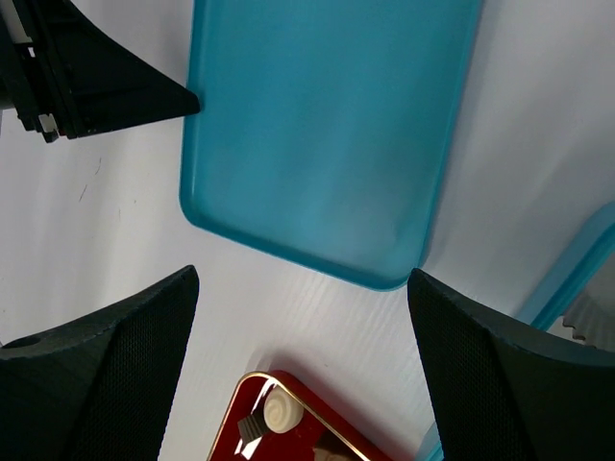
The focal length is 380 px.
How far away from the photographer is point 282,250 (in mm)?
246

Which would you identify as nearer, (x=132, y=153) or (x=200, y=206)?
(x=200, y=206)

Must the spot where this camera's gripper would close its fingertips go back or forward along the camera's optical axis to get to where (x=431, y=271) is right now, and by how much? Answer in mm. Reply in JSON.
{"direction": "forward", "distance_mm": 47}

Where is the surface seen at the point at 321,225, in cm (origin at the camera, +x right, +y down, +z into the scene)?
(0.7, -0.3, 22.7)

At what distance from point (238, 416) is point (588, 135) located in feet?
0.878

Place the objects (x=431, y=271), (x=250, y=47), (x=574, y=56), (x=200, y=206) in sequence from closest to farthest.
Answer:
(x=574, y=56) < (x=431, y=271) < (x=250, y=47) < (x=200, y=206)

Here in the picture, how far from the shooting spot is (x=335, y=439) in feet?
0.768

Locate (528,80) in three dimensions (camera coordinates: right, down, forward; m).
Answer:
(0.096, -0.066, 0.163)

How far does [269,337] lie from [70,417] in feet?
0.654

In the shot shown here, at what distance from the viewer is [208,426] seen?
1.028 feet

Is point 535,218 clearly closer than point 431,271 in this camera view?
Yes

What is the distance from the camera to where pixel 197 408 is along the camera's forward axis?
31.7 centimetres

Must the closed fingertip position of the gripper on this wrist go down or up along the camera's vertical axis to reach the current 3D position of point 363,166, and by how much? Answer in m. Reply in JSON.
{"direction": "up", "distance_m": 0.053}

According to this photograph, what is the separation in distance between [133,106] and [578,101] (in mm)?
241

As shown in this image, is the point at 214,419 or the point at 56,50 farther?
the point at 214,419

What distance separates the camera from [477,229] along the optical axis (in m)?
0.181

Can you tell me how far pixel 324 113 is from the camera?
21.7cm

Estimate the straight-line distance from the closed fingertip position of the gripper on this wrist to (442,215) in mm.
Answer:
85

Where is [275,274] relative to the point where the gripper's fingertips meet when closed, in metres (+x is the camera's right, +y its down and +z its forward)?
(-0.020, 0.012, 0.104)

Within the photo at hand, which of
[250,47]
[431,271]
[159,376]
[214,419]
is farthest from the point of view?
[214,419]

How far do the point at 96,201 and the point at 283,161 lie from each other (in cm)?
22.9

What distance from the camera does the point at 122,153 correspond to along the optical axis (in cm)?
32.9

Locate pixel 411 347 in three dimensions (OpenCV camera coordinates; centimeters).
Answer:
(5.7, 6.5, 20.7)

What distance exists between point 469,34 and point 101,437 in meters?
0.201

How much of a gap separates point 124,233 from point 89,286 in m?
0.094

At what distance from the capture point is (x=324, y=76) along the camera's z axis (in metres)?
0.214

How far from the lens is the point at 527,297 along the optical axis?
0.568 feet
